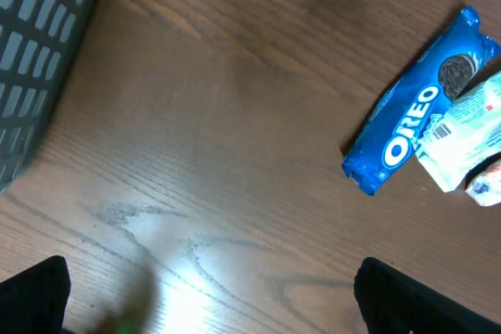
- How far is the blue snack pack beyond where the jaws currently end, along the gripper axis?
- 0.221 m
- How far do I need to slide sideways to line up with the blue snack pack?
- 0.202 m to the right
